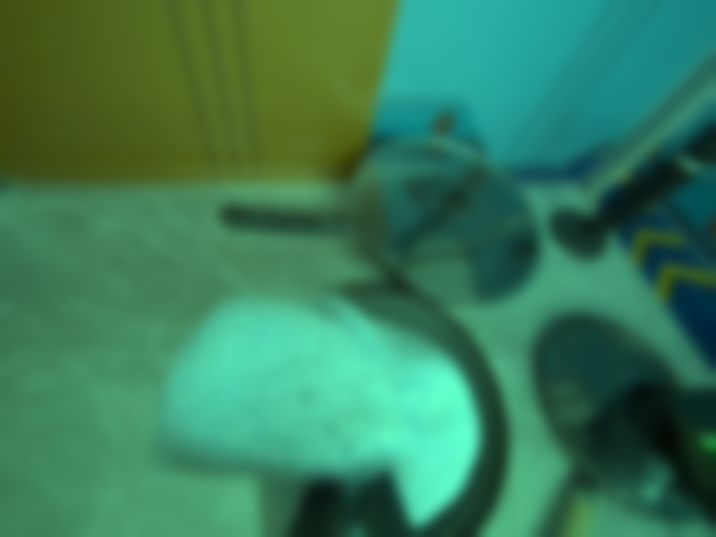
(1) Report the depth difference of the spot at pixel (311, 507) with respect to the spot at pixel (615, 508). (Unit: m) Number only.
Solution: -0.331
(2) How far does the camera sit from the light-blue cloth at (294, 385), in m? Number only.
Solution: 0.071
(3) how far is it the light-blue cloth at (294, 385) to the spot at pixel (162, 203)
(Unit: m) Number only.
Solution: 0.532
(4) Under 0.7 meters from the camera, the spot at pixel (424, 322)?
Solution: yep
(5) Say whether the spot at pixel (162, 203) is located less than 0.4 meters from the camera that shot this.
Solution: nope
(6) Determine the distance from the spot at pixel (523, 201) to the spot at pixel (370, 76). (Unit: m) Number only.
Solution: 0.319
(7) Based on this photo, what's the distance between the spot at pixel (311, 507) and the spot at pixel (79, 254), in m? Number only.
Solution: 0.534
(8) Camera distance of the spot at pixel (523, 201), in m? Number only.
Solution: 0.520
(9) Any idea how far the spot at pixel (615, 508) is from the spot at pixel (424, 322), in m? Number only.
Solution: 0.318
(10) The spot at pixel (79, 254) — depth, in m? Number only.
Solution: 0.422
